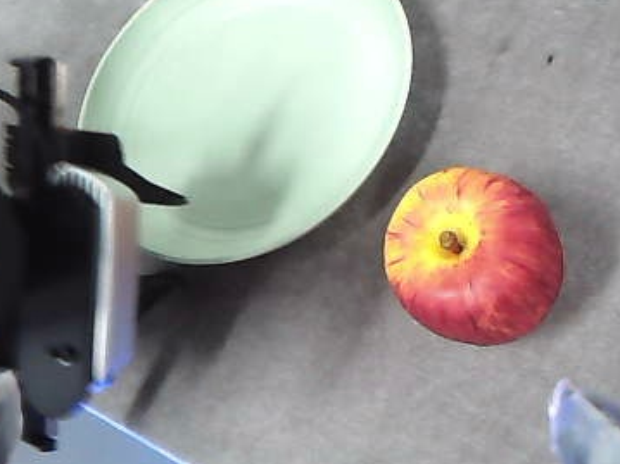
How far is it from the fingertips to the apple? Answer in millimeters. 183 millimetres
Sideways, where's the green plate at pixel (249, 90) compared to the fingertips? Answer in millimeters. Left: 24 millimetres
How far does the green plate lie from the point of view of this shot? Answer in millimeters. 451 millimetres
